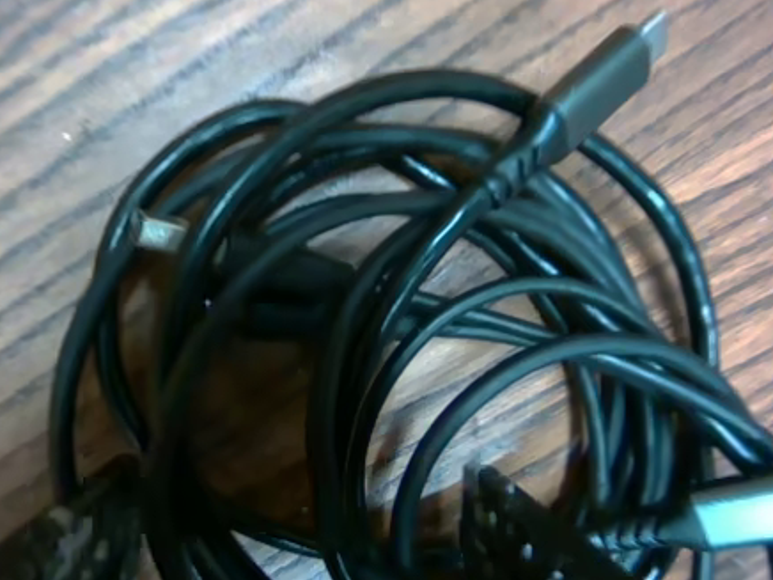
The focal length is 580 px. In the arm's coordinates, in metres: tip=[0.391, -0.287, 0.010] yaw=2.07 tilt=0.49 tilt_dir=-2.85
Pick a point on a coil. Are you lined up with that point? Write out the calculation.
Coil: pixel (399, 304)
Spot straight below the gripper: (306, 489)
Offset right in the image: about 0.015 m
Offset up in the image: about 0.031 m
Image right, in the arm's axes = (cos(yaw), sin(yaw)) = (cos(2.07), sin(2.07)) = (-0.479, 0.878)
Image up, in the arm's axes = (-sin(yaw), cos(yaw)) = (-0.878, -0.479)
Move = offset right * image right + offset up * image up = 0.015 * (-0.479, 0.878) + 0.031 * (-0.878, -0.479) = (-0.034, -0.002) m
New position = tip + move = (0.391, -0.287) + (-0.034, -0.002) = (0.357, -0.289) m
Distance to move = sqrt((-0.034)^2 + (-0.002)^2) = 0.034 m
Lined up (within 0.02 m)? 0.034 >= 0.02, so no
